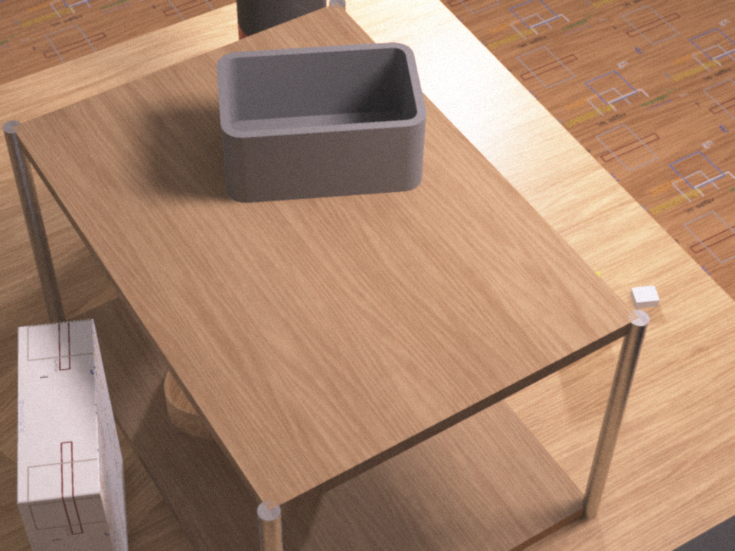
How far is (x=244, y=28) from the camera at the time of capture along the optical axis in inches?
54.06

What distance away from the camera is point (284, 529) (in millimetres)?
1183

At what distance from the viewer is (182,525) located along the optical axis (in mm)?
1189

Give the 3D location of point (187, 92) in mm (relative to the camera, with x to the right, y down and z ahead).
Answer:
(-147, -149, 1160)

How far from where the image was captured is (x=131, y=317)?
1.327m

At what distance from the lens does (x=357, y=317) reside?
39.75 inches

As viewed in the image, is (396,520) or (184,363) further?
(396,520)

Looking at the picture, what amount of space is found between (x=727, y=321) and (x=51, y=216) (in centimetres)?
67.3

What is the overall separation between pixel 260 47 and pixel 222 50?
0.032m

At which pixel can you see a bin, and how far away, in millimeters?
[319,102], 1130 millimeters

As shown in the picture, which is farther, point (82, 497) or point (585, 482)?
point (585, 482)

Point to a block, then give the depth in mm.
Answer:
[645,297], 1360 mm

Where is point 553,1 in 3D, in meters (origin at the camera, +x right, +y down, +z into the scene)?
(0.355, -0.524, 2.720)

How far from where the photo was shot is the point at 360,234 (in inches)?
41.81

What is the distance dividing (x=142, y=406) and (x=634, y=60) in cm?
160.1

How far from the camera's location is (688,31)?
2.669 m

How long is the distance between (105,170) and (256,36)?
19.5 cm

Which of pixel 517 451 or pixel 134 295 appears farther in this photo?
pixel 517 451

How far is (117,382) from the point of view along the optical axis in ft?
4.194
